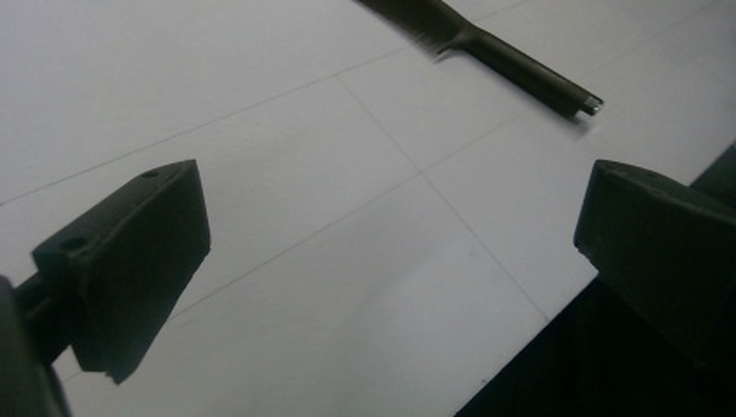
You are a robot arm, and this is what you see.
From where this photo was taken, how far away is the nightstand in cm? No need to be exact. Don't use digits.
Nightstand not visible.
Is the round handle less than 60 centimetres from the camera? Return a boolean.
True
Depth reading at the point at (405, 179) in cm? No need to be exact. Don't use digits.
Twenty-two centimetres.
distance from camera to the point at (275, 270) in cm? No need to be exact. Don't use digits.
Eighteen centimetres.
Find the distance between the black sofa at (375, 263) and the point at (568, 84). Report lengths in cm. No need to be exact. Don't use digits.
Can't see any black sofa.
